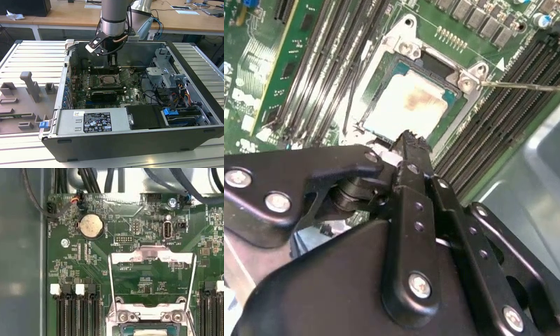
nearer of the cover at (152, 255) and the point at (7, 170) = point at (7, 170)
distance camera to the point at (210, 332) (cm) = 19.6
depth to the point at (185, 321) (cm) = 19.9
the point at (162, 274) distance to camera (cm) = 20.8
